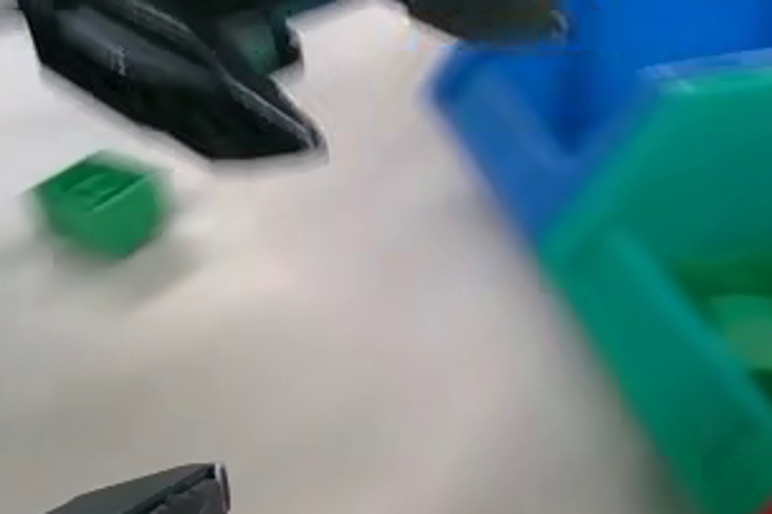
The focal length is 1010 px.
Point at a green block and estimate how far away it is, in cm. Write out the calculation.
Pixel: (105, 203)
Edge pixels: (52, 236), (163, 176)
Apparent span = √((163 − 52)² + (236 − 176)²) = 126 px
Physical span ≈ 4.4 cm
Depth = focal length × physical span ÷ apparent span = 1010 × 4.4 ÷ 126 = 35.3 cm
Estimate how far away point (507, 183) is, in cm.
32.9
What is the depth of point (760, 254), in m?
0.318
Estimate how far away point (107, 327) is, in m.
0.324
